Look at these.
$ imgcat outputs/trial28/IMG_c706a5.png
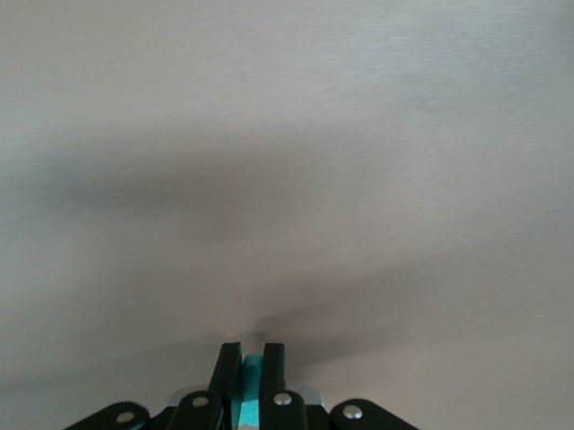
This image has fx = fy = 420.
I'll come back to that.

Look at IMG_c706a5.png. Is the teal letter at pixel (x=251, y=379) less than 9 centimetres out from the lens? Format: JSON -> {"answer": false}
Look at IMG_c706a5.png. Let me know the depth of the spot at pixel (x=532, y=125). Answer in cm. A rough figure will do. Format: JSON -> {"answer_cm": 16}
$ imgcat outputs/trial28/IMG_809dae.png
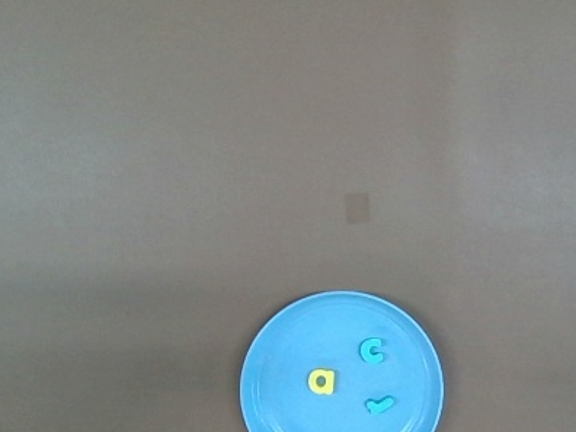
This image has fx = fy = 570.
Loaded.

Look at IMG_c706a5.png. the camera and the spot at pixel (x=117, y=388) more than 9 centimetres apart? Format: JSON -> {"answer": true}
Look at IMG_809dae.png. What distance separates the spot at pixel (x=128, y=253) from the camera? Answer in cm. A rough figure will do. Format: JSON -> {"answer_cm": 58}
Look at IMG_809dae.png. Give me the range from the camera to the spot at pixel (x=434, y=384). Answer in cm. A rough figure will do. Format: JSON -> {"answer_cm": 53}
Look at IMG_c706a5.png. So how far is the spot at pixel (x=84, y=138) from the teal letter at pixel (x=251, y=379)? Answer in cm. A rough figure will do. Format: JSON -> {"answer_cm": 11}
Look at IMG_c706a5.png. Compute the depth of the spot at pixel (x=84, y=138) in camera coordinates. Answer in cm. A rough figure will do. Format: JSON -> {"answer_cm": 15}
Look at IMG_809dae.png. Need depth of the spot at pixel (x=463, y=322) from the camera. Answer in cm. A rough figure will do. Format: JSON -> {"answer_cm": 54}
